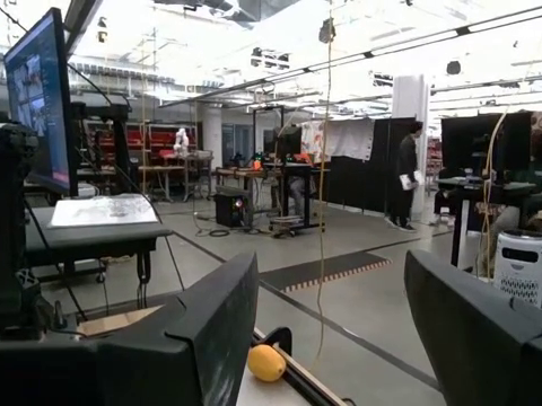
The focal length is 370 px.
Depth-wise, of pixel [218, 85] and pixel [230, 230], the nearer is pixel [230, 230].
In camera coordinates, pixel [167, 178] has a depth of 5.67 m.
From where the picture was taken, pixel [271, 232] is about 4.69 m away.
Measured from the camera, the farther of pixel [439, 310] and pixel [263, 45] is pixel [263, 45].
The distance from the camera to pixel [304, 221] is 4.94 m.
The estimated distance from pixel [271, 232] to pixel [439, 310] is 4.62 m.
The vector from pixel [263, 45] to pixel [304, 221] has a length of 2.41 m.
